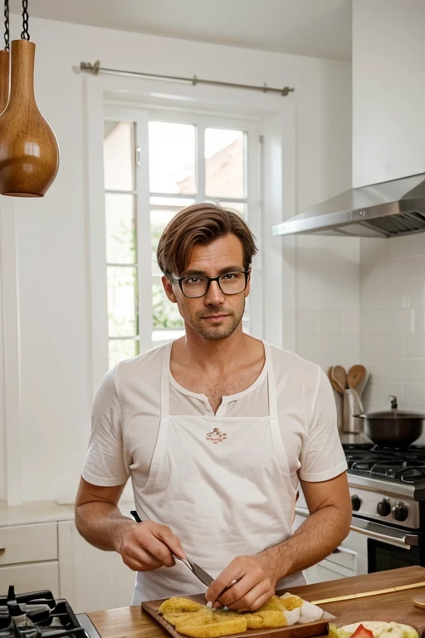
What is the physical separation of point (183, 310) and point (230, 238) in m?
0.21

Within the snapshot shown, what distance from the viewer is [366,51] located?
11.6 feet

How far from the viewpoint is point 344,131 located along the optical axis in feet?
13.5

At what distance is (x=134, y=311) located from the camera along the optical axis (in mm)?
3822

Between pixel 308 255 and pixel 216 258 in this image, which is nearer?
pixel 216 258

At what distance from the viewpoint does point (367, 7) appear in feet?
11.3

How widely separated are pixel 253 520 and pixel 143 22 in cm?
252

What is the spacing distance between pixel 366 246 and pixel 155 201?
1.14 m

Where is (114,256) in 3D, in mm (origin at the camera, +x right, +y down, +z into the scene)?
(-482, -307, 3803)

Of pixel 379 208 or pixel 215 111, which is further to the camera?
pixel 215 111

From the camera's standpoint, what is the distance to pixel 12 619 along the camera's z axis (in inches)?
58.9

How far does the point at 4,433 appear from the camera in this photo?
11.2 feet

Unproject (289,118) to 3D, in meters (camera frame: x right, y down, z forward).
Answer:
(0.39, -1.03, 3.99)

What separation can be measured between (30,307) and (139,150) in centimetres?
98

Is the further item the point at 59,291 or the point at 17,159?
the point at 59,291

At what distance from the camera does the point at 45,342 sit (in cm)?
347

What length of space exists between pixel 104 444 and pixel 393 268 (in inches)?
92.0

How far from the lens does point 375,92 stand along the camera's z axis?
352cm

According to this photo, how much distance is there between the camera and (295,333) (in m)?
3.98

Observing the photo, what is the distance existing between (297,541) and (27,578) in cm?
168

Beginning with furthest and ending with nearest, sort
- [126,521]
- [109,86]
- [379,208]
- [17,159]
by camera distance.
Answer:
[109,86] → [379,208] → [126,521] → [17,159]

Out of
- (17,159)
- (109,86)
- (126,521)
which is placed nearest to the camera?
(17,159)

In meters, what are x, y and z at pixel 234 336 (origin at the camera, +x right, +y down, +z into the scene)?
(0.06, 0.04, 2.00)
